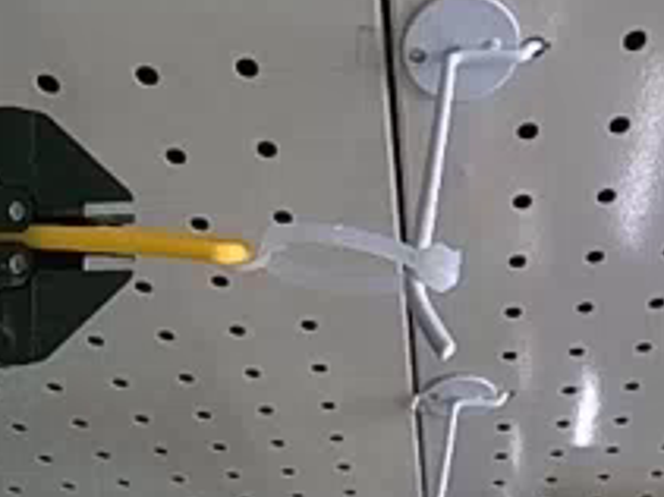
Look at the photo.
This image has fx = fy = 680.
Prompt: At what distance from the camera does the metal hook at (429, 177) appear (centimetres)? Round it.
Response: approximately 16cm

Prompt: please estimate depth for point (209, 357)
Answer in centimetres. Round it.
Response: approximately 29cm

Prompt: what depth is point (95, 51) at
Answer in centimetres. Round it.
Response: approximately 20cm

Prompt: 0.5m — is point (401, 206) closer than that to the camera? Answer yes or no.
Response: yes

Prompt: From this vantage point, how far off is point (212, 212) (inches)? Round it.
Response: approximately 9in

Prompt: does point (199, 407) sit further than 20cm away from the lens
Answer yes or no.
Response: yes

